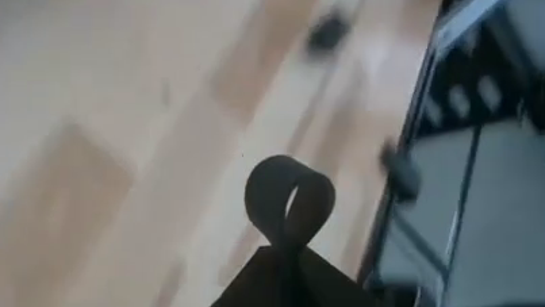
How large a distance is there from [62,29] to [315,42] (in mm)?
198

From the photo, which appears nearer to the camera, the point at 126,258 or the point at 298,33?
the point at 126,258

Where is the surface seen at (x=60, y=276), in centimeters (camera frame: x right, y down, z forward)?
(-9.9, 5.7, 19.5)

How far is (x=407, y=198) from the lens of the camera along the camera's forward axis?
40.4cm

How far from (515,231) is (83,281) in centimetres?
247.6

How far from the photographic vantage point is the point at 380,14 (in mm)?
439

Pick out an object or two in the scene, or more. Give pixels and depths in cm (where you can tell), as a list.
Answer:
- table (81, 184): 21.1 cm
- black clip (287, 198)

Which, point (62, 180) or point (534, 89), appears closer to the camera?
point (62, 180)

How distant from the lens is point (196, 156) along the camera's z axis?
0.855 feet

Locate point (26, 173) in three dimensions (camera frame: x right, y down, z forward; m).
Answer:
(-0.114, 0.009, 0.195)

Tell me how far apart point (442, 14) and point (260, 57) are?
318 millimetres

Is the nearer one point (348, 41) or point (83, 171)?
point (83, 171)

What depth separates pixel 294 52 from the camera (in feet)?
1.118

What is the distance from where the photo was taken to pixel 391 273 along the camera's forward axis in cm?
36.5

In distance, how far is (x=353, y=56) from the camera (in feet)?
1.294

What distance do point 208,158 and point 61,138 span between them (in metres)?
0.087

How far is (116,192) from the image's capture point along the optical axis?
0.222m

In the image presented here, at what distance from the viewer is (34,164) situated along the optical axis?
19.8 cm
